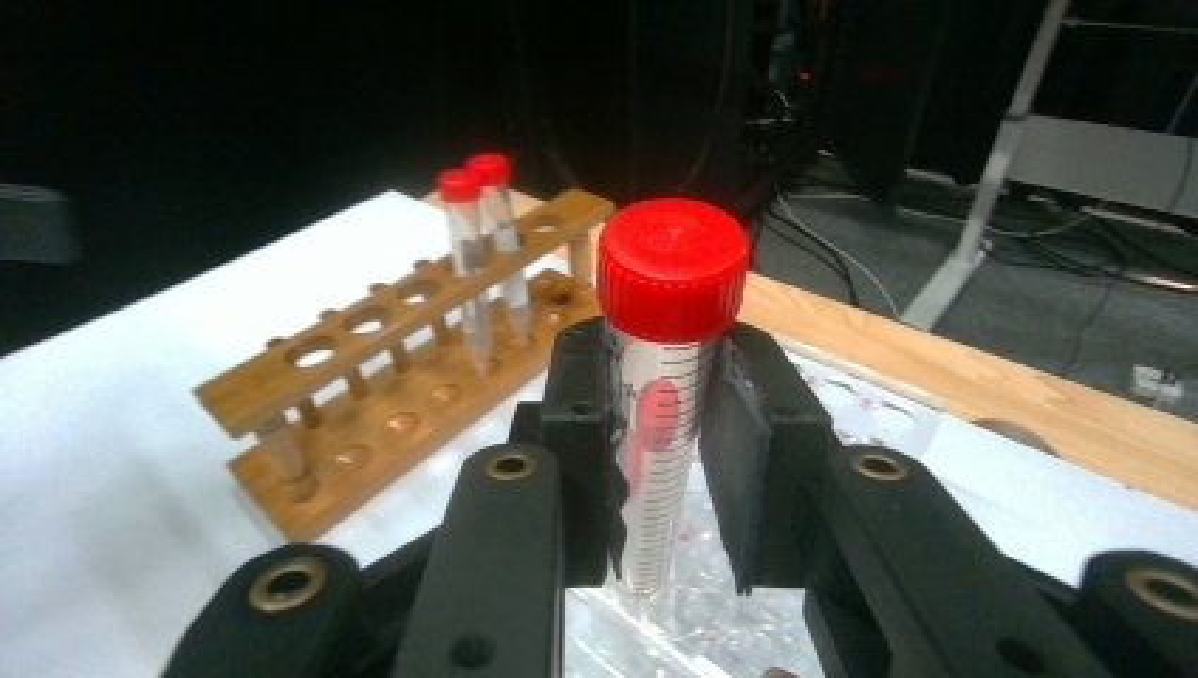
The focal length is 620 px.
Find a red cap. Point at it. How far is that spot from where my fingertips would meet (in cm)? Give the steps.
Where the fingertips would meet: at (646, 374), depth: about 11.2 cm
Red cap: at (671, 241), depth: about 7.1 cm
Forward = object depth - fingertip depth = 7.1 - 11.2 = -4.1 cm
Right of the fingertips: about 0.0 cm
Down from the fingertips: about -1.8 cm
Total distance = sqrt(forward^2 + right^2 + down^2) = sqrt((-4.1)^2 + 0.0^2 + (-1.8)^2) = 4.5 cm
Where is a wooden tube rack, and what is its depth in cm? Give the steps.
Position in the image: (343, 444)
Opposite edges: (387, 283), (473, 419)
Size in the image = sqrt((473 - 387)^2 + (419 - 283)^2) = 161 px
True size: about 9.0 cm
Distance from the camera = focal length * true size / size in the image = 620 * 9.0 / 161 = 34.7 cm
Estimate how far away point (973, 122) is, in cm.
183.9
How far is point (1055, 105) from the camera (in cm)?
161.9
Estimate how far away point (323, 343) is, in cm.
28.2
